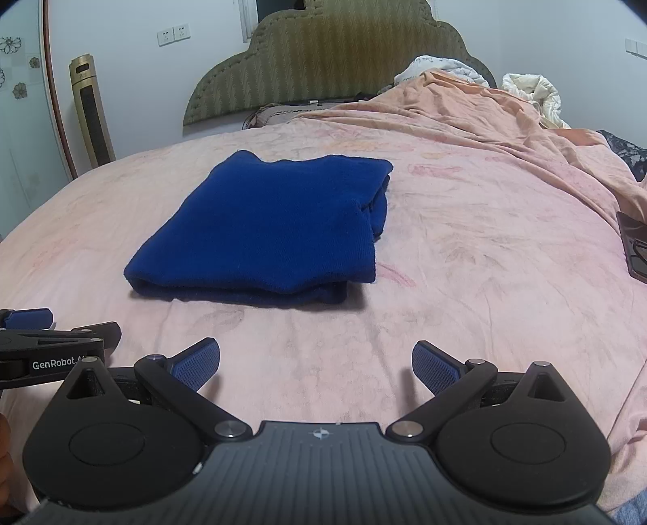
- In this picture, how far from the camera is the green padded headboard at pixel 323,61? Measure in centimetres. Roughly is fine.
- About 133 cm.
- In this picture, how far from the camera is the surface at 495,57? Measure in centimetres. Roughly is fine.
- About 152 cm.
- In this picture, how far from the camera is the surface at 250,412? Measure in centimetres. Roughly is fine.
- About 14 cm.
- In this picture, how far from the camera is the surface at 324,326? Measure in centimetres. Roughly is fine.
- About 19 cm.
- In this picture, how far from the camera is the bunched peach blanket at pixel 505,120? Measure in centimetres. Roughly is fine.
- About 55 cm.
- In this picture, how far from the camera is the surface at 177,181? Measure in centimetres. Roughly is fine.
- About 46 cm.
